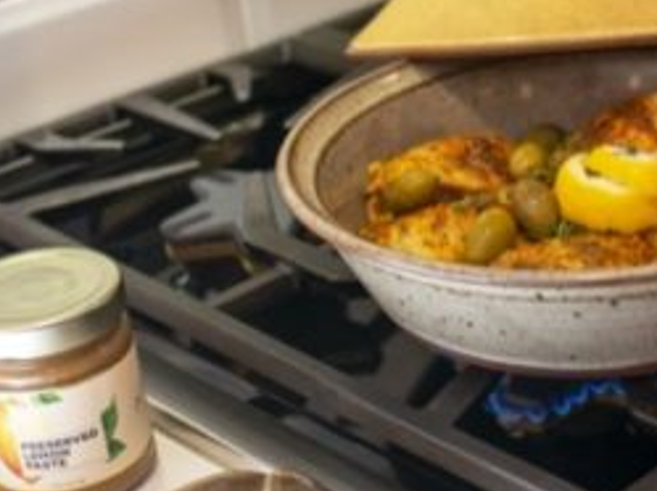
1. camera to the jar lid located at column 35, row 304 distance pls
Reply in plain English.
Roughly 1098mm from the viewpoint.
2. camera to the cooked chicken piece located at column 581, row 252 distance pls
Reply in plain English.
Roughly 1164mm from the viewpoint.
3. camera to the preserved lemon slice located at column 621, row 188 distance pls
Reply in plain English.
Roughly 1181mm from the viewpoint.
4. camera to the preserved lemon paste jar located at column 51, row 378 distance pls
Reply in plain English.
Roughly 1091mm from the viewpoint.
